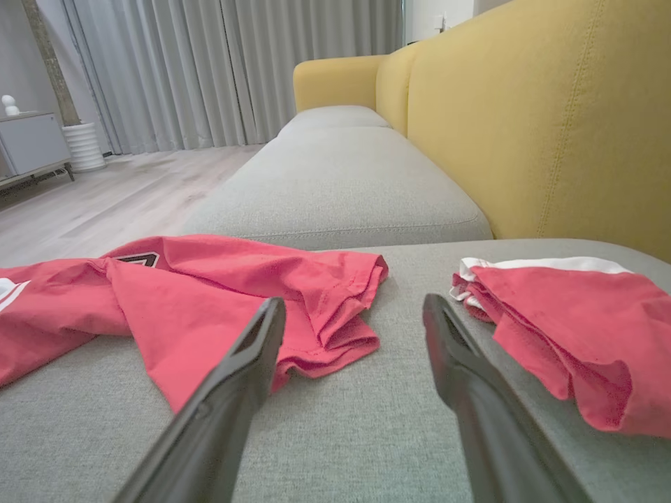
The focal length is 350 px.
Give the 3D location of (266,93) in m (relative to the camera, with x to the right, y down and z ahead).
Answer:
(-0.637, -1.471, 3.358)

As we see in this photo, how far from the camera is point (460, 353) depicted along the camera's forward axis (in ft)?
0.260

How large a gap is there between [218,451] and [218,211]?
606 millimetres

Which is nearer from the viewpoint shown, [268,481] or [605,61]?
[268,481]

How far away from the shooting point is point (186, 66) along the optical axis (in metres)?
3.264

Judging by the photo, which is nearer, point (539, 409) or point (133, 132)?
point (539, 409)

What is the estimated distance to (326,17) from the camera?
3105 mm

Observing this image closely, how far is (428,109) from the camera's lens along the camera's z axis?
3.652 feet

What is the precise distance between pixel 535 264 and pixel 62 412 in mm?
333

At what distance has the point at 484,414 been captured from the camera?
0.065m

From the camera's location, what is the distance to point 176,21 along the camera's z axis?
3.125 m

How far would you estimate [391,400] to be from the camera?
0.626ft

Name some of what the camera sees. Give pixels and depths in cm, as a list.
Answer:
- yellow backrest [566,126]: 45.5 cm

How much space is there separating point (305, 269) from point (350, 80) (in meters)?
2.584

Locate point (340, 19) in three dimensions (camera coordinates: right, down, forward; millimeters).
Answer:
(49, -2006, 3112)

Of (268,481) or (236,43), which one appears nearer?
(268,481)

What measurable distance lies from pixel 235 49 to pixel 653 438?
147.27 inches

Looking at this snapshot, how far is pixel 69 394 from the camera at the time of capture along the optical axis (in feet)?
0.694
